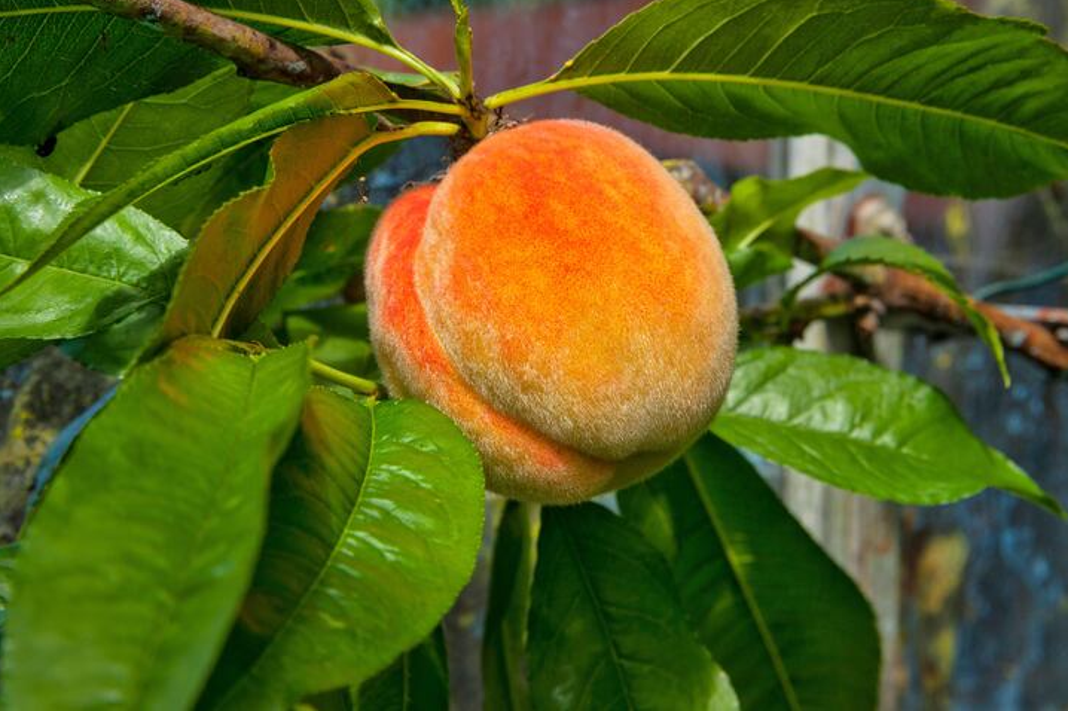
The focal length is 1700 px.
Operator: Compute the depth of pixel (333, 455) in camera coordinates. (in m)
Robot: approximately 0.298 meters
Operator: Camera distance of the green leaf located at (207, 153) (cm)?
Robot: approximately 29.5 centimeters
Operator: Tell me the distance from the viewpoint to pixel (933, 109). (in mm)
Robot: approximately 389 millimeters
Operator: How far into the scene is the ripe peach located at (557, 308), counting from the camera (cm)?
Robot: approximately 32.0 centimeters
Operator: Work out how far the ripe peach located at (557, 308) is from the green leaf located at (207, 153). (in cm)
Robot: approximately 7.1 centimeters
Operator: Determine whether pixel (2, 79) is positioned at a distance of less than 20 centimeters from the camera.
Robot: no
